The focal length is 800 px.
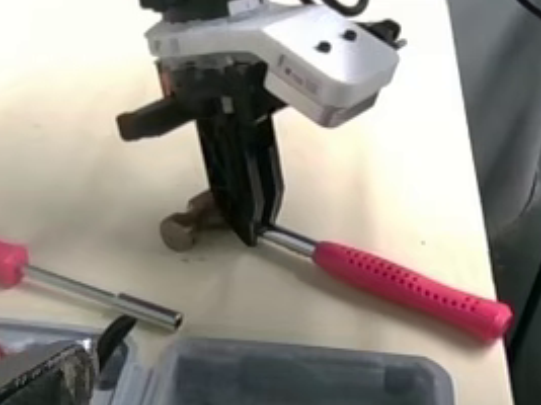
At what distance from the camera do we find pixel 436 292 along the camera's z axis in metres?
0.36

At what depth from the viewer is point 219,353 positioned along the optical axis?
32.3cm

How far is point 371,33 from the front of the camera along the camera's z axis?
13.38 inches

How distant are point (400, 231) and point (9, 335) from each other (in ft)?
0.66

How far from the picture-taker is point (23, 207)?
43.4cm

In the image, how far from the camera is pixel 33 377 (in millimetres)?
81

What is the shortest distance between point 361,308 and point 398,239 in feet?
0.20

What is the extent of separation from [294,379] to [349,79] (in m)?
0.12

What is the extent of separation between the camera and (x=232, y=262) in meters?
0.39

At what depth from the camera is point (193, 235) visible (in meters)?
0.41

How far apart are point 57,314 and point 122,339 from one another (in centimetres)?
5.2

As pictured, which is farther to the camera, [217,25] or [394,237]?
[394,237]

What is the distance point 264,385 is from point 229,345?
0.02 metres

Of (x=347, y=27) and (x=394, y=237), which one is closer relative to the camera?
(x=347, y=27)

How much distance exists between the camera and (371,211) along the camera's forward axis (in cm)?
43.5

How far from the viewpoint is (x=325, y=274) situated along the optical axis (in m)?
0.39

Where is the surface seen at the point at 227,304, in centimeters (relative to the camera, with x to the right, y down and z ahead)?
(-2.0, 4.8, 36.6)

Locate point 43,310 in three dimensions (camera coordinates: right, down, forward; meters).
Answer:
(-0.103, 0.050, 0.362)

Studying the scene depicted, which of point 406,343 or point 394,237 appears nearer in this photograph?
point 406,343

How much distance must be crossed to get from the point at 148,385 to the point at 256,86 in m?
0.14

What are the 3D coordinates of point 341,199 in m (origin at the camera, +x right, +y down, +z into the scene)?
(0.039, -0.001, 0.444)
